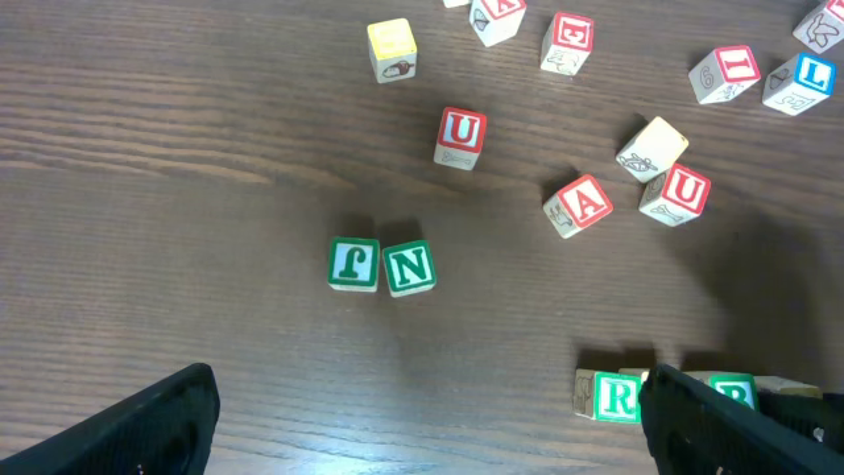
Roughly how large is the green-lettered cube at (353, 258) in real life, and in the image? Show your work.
Physical size: about 3.3 cm
Edges: (352, 291), (355, 238)
Size in the image = sqrt((355 - 352)^2 + (291 - 238)^2) = 53 px
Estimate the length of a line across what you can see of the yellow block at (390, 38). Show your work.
Physical size: about 2.8 cm
Edges: (373, 43), (411, 34)
Size in the image = sqrt((411 - 373)^2 + (43 - 34)^2) = 39 px
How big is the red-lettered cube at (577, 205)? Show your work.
Physical size: about 3.8 cm
Edges: (553, 222), (601, 190)
Size in the image = sqrt((601 - 553)^2 + (222 - 190)^2) = 58 px
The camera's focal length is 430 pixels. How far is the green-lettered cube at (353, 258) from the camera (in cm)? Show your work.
Depth = focal length * physical size / size in the image = 430 * 3.3 / 53 = 26.8 cm
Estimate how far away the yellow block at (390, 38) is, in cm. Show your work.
Depth = focal length * physical size / size in the image = 430 * 2.8 / 39 = 30.9 cm
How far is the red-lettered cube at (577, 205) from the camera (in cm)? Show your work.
Depth = focal length * physical size / size in the image = 430 * 3.8 / 58 = 28.2 cm
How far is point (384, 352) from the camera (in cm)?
28.6
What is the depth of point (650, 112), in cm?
34.2
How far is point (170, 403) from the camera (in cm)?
7.9
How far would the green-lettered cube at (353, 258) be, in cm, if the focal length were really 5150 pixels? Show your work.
Depth = focal length * physical size / size in the image = 5150 * 3.3 / 53 = 320.7 cm
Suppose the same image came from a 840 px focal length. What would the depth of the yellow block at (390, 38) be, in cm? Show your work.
Depth = focal length * physical size / size in the image = 840 * 2.8 / 39 = 60.3 cm
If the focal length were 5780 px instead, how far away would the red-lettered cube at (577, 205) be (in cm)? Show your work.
Depth = focal length * physical size / size in the image = 5780 * 3.8 / 58 = 378.7 cm
